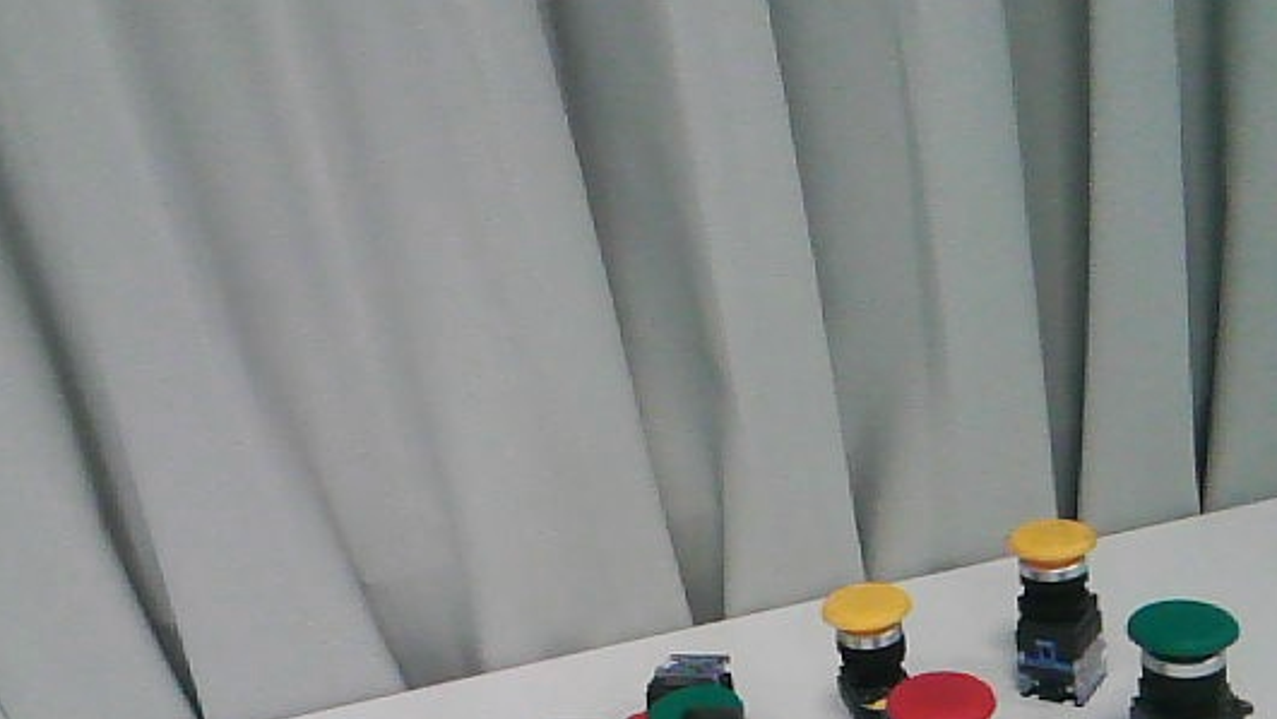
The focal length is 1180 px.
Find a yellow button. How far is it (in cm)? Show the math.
Location: (862, 609)
Edges: (823, 608), (910, 608)
Apparent size = 910 - 823 = 87 px
Actual size ≈ 3.6 cm
Depth = focal length · actual size / apparent size = 1180 · 3.6 / 87 = 48.8 cm
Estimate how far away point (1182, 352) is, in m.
0.658
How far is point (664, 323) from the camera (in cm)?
63.3
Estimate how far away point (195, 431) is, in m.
0.598
